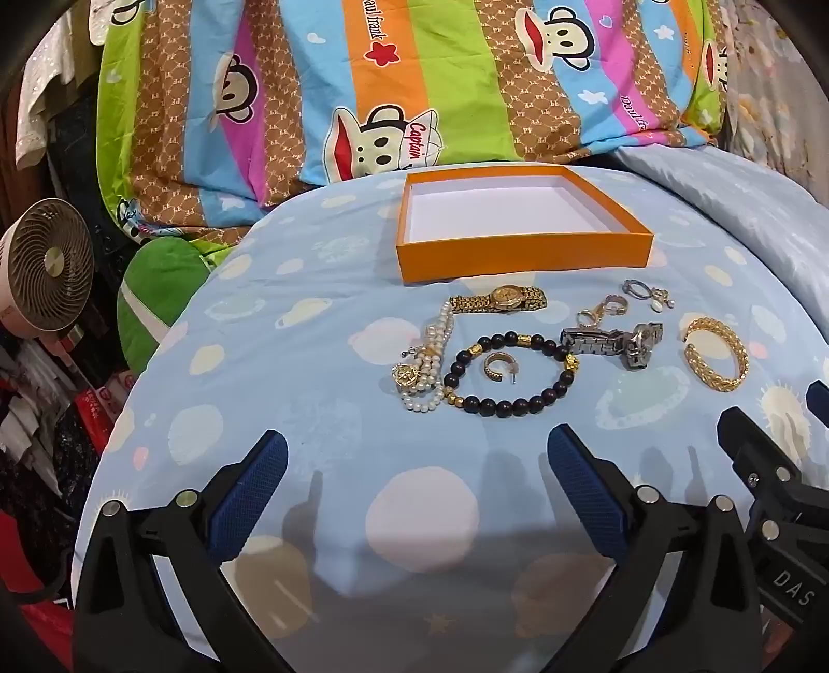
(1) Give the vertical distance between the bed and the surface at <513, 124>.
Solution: 5.8 cm
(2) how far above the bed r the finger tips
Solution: 1.9 cm
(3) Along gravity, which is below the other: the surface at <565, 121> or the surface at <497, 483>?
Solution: the surface at <497, 483>
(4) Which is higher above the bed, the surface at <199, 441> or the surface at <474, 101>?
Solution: the surface at <474, 101>
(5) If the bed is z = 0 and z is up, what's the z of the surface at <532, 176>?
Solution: 1.6 cm
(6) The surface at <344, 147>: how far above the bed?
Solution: 5.6 cm
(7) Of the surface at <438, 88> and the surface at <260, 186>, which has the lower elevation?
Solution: the surface at <260, 186>
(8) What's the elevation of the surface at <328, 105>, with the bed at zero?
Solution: 14.2 cm
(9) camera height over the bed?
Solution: 13.4 cm
